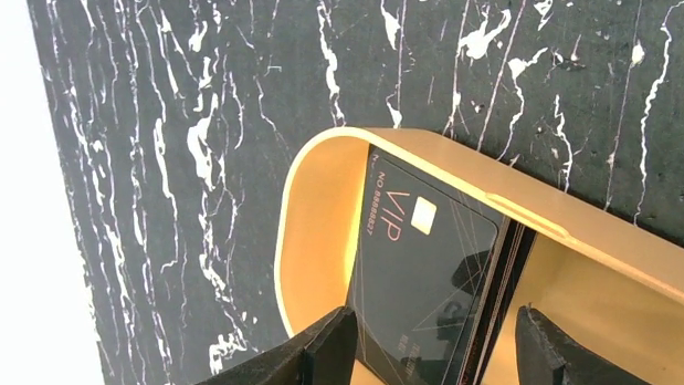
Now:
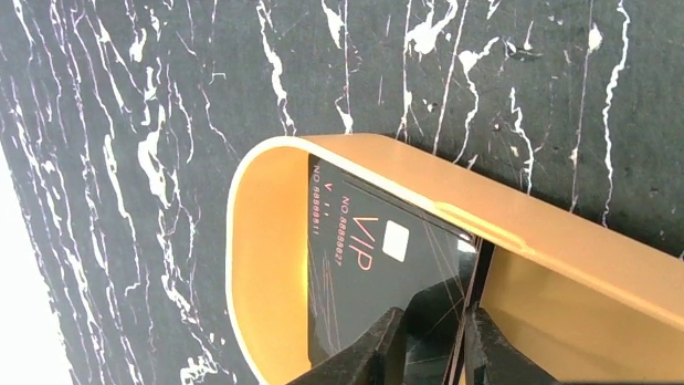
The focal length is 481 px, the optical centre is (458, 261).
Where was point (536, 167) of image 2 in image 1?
[574, 169]
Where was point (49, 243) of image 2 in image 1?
[89, 219]
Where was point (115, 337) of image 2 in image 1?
[147, 312]
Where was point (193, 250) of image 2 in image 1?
[234, 232]
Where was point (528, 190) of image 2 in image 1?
[566, 189]
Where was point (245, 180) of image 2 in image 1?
[304, 166]
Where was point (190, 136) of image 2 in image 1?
[241, 124]
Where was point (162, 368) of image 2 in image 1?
[192, 344]
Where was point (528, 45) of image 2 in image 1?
[575, 57]
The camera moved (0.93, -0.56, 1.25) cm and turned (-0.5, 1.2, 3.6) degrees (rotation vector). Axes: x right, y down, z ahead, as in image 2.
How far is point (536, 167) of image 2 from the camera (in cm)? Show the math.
In image 1: (574, 169)
Lens distortion: small
Corrected for the turn = (574, 169) rotated by (0.5, -1.2, -3.6) degrees = (557, 158)
Parallax in x = 557 - 536 = 21 px
Pixels from centre = 557 - 458 = 99 px
Depth = (focal length · move right - pixels from centre · move ahead) / parallax = (481 · 0.93 - 99 · 1.25) / 21 = (447.33 - 123.75) / 21 = 323.58 / 21 = 15.4 cm
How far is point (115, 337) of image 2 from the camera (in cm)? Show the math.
In image 1: (147, 312)
Lens distortion: small
Corrected for the turn = (147, 312) rotated by (0.5, -1.2, -3.6) degrees = (137, 328)
Parallax in x = 137 - 115 = 22 px
Pixels from centre = 137 - 458 = -321 px
Depth = (focal length · move right - pixels from centre · move ahead) / parallax = (481 · 0.93 - (-321) · 1.25) / 22 = (447.33 - (-401.25)) / 22 = 848.58 / 22 = 38.6 cm
